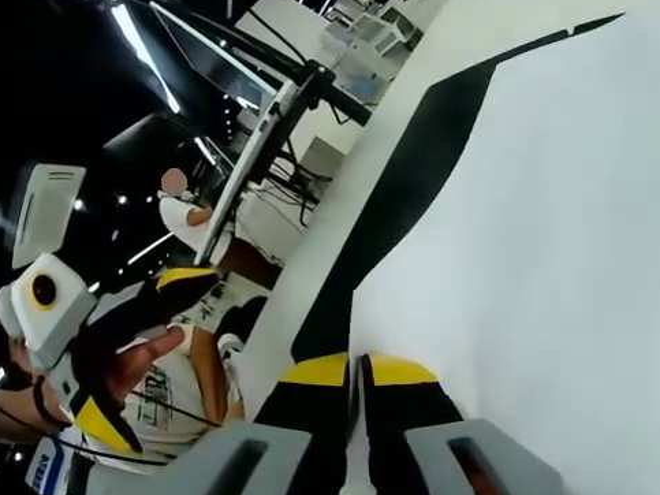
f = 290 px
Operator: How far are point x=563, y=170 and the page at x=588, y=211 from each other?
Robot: 1 inch
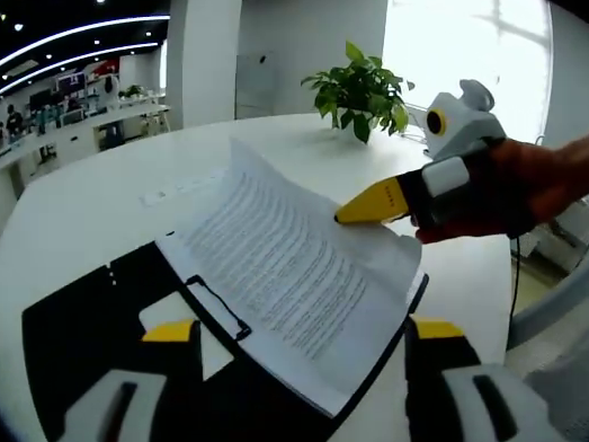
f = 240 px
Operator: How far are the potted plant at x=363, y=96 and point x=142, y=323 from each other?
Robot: 32 inches
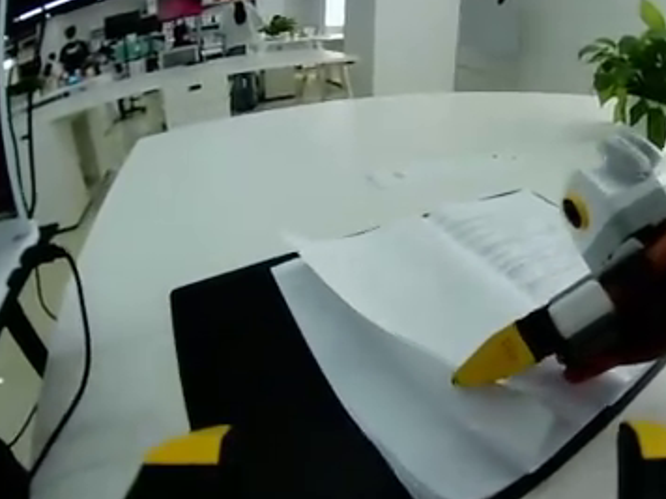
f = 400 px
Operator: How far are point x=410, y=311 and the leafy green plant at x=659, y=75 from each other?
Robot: 33 inches
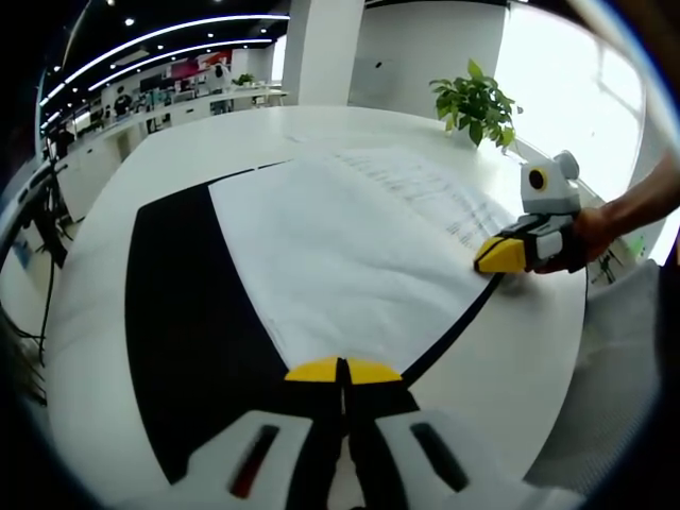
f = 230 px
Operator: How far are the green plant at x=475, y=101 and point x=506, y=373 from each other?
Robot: 35 inches
